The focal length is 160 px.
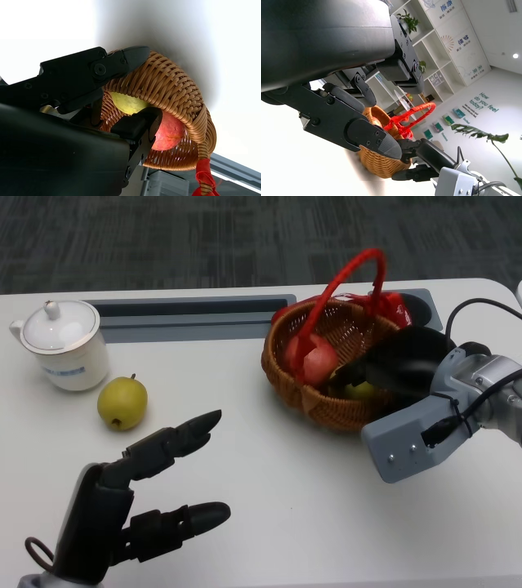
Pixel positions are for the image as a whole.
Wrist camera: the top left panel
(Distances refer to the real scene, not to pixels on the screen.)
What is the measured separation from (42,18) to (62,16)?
3.2cm

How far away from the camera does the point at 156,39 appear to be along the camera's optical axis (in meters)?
0.17

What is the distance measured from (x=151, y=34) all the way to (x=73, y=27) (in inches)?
3.73

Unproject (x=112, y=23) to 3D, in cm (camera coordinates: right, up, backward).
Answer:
(-2.0, 8.0, -17.0)

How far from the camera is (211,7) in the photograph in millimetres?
131

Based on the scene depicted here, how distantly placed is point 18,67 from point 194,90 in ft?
1.02

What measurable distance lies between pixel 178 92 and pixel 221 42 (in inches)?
2.63

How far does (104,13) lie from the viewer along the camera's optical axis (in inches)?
6.47

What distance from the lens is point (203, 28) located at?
5.73 inches

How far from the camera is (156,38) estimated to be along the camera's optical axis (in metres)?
0.17

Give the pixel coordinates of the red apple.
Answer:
(169, 130)

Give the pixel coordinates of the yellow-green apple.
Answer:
(128, 102)

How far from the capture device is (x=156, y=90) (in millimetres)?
129

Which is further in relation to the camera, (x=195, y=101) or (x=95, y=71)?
(x=195, y=101)

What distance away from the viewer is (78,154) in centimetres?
6.3

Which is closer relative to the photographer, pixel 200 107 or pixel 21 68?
pixel 200 107

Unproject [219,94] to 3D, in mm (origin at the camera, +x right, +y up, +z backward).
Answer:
(108, 6, -196)

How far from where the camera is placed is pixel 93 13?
0.554ft

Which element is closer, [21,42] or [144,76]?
[144,76]
